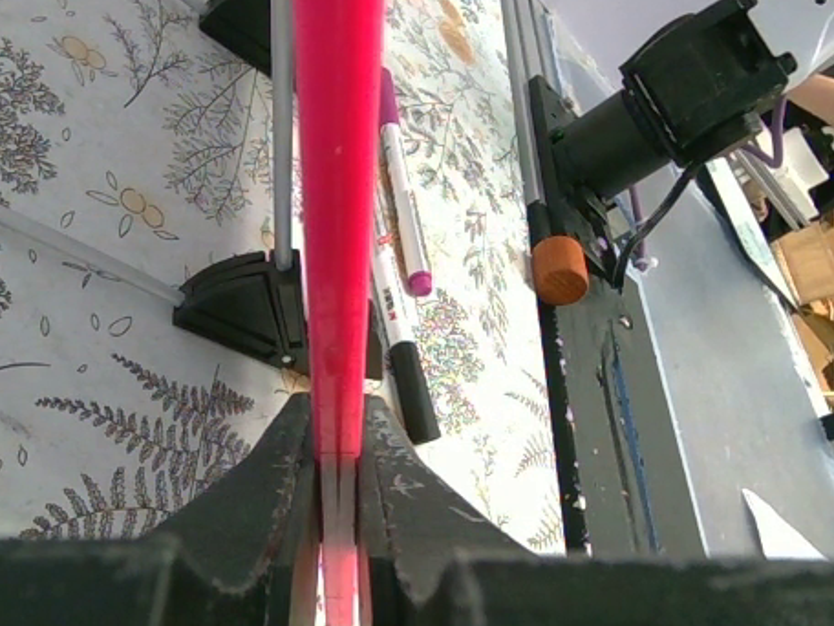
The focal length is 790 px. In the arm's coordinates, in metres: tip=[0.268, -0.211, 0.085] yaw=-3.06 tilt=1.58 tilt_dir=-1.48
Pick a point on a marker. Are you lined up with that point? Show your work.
Marker: at (416, 260)
Going straight down, the gripper lands at: (124, 543)
Gap right in the image ~ 0.110 m
Gap up in the image ~ 0.166 m
Image right, in the arm's axes = (cos(yaw), sin(yaw)) = (cos(-3.06), sin(-3.06)) = (-0.997, -0.082)
Image up, in the arm's axes = (-sin(yaw), cos(yaw)) = (0.082, -0.997)
Move = gap right * image right + gap up * image up = 0.110 * (-0.997, -0.082) + 0.166 * (0.082, -0.997) = (-0.096, -0.175) m
New position = tip + move = (0.268, -0.211) + (-0.096, -0.175) = (0.172, -0.386) m
Distance to move = sqrt((-0.096)**2 + (-0.175)**2) = 0.200 m
Lined up (within 0.02 m)? 0.200 >= 0.02, so no
